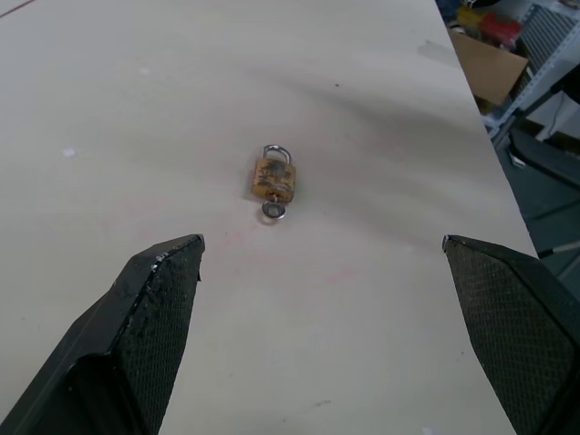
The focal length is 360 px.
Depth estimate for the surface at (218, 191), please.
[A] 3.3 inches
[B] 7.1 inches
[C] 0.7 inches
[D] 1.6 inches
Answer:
B
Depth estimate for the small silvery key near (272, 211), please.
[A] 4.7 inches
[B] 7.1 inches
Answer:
B
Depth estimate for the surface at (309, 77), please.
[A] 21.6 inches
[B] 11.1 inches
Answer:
B
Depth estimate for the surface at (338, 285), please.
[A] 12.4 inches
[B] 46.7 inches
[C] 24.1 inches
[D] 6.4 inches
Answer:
D
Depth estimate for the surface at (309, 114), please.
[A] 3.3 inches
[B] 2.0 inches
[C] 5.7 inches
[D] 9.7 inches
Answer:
D
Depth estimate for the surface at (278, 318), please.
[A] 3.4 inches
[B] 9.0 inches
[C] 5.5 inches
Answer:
C
